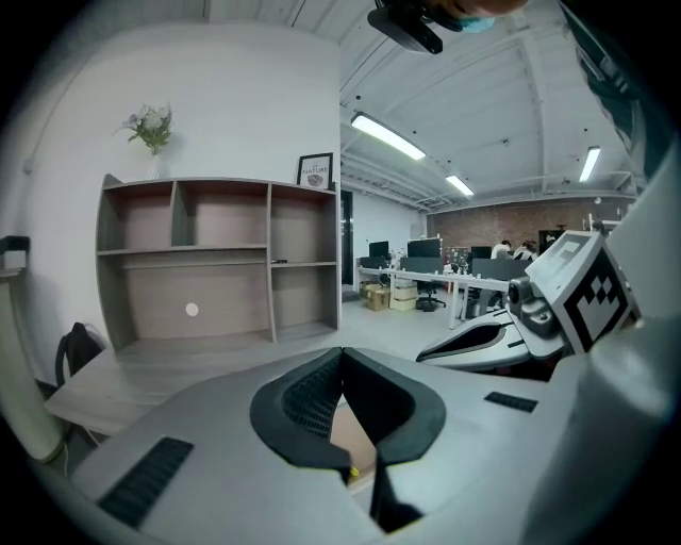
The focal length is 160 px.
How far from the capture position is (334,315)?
0.66 m

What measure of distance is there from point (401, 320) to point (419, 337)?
1.916 feet

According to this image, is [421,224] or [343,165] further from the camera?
[421,224]

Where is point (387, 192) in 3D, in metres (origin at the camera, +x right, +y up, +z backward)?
(1.275, 2.042, -3.874)

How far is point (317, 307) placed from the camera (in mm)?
737

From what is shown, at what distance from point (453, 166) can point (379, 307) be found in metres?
3.28

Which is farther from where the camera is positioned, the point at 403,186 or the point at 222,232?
the point at 403,186

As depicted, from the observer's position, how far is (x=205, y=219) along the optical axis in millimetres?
488

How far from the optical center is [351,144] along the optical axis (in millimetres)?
2198

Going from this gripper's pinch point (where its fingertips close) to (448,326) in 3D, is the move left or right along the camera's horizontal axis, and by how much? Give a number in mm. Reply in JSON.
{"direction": "right", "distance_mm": 1681}

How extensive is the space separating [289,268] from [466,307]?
298.6cm

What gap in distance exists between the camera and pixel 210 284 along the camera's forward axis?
512 millimetres

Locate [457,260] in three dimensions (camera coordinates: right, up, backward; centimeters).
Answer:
(177.7, 14.7, -210.8)

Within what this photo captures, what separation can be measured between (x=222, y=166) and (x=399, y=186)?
13.615 ft

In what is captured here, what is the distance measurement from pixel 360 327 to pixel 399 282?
121.1 cm

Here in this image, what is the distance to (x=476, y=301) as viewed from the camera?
2355 millimetres

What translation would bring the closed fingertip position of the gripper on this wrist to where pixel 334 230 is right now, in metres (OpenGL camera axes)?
(-0.026, 0.212, -0.520)

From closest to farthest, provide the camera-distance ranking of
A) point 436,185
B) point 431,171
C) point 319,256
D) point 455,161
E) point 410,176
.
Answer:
1. point 319,256
2. point 455,161
3. point 431,171
4. point 410,176
5. point 436,185

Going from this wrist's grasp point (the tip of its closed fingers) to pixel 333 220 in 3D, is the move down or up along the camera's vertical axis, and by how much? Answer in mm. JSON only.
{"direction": "up", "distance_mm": 253}

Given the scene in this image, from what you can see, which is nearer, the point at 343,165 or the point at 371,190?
the point at 343,165

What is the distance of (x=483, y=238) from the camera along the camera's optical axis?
3.62m

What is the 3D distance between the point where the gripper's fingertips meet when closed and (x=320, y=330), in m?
0.57

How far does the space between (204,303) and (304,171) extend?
26.70 inches

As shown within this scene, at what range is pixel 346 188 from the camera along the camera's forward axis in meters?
3.66

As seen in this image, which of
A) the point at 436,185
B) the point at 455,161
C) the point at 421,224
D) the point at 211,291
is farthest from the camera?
the point at 421,224

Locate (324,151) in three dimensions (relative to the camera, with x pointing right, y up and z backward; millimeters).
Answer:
(-75, 590, -694)

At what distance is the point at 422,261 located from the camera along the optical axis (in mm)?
2389
